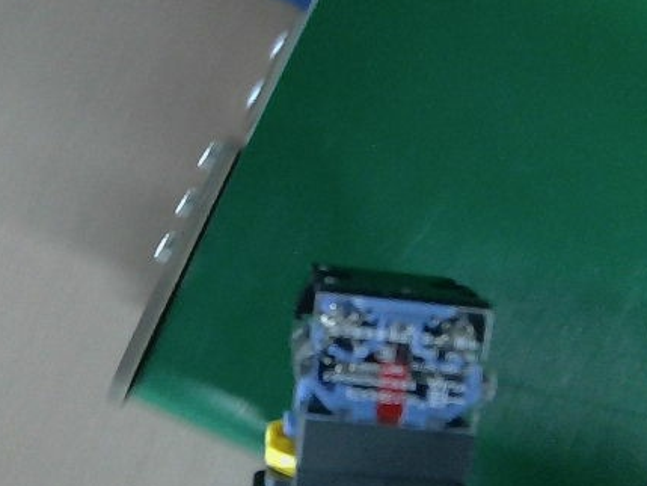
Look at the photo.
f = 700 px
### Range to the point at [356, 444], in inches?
approximately 5 inches

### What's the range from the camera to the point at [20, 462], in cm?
approximately 27 centimeters

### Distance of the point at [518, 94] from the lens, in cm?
approximately 20 centimeters

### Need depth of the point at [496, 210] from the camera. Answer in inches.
approximately 8 inches

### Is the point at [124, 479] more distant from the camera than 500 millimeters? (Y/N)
N

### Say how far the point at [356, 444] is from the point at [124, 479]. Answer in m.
approximately 0.18 meters

